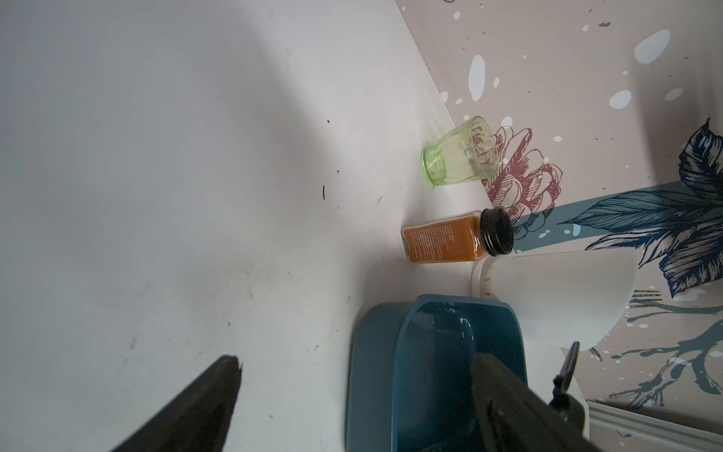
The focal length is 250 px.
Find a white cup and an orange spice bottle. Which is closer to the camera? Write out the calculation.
White cup: at (566, 292), depth: about 30.0 cm
Orange spice bottle: at (470, 236), depth: about 24.5 cm
Compare the depths: 24.5 < 30.0
Closer to the camera: orange spice bottle
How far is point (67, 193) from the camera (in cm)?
13.5
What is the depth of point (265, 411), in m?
0.179
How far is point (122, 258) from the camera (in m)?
0.145
